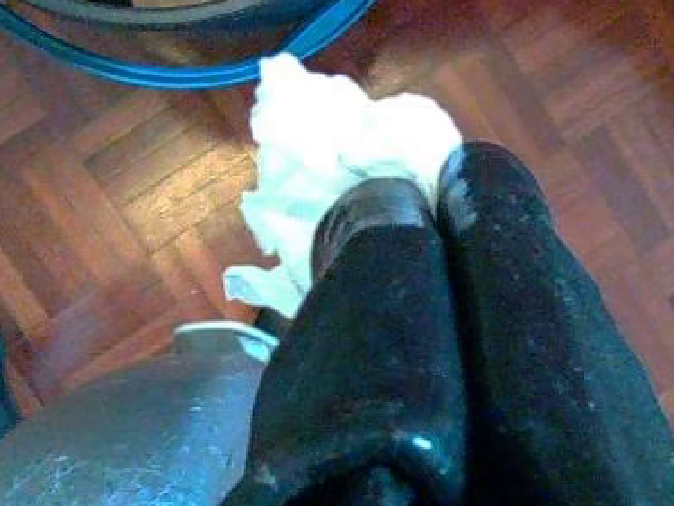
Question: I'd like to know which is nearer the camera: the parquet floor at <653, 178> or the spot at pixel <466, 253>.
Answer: the spot at pixel <466, 253>

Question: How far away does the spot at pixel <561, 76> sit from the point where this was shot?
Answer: 65.0 centimeters

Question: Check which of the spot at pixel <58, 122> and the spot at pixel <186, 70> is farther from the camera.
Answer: the spot at pixel <58, 122>

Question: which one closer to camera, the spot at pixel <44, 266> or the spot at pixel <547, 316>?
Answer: the spot at pixel <547, 316>

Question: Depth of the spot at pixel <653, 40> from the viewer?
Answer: 64.6 centimeters

